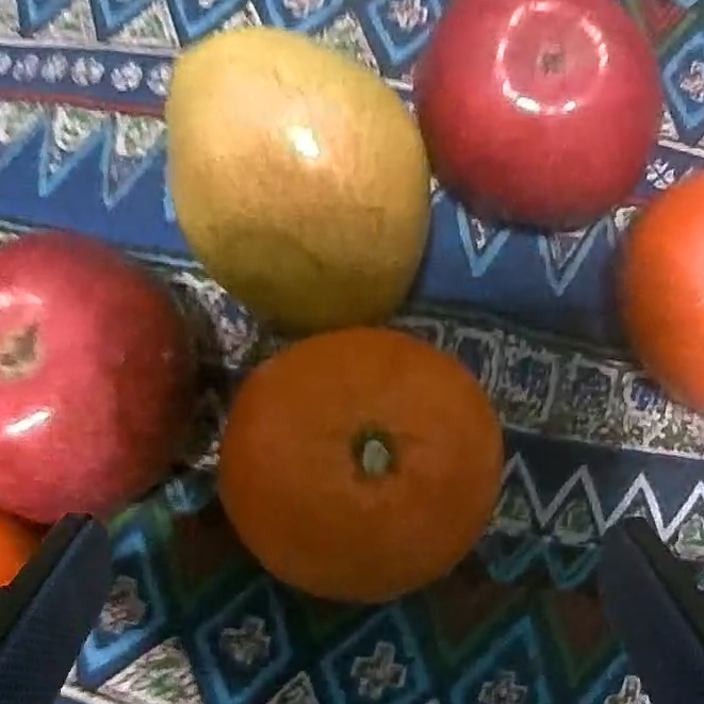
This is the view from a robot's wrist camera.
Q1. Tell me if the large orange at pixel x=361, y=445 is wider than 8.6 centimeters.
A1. no

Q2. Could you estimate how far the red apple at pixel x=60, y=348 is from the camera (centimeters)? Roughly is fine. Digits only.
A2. 13

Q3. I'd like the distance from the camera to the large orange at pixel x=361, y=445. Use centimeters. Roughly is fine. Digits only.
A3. 13

